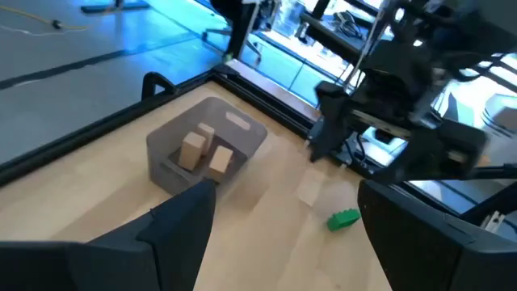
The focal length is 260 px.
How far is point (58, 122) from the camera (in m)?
1.525
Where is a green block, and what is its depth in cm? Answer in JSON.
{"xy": [343, 218], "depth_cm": 51.2}
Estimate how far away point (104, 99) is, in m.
1.806
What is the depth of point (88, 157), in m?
0.434
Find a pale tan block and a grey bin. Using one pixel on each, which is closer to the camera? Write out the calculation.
Pale tan block: at (195, 141), depth ≈ 45.3 cm
Grey bin: at (241, 133), depth ≈ 54.4 cm
Compare the depths: 45.3 < 54.4
Closer to the camera: pale tan block
